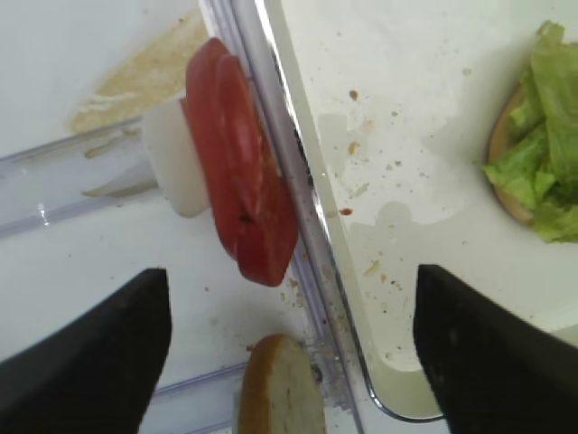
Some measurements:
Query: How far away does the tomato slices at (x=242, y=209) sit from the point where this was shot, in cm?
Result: 14.9 centimetres
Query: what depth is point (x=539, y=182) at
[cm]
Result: 17.3 centimetres
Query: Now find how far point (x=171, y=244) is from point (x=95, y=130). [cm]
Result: 6.2 centimetres
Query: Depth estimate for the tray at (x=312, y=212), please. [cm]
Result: 21.0 centimetres
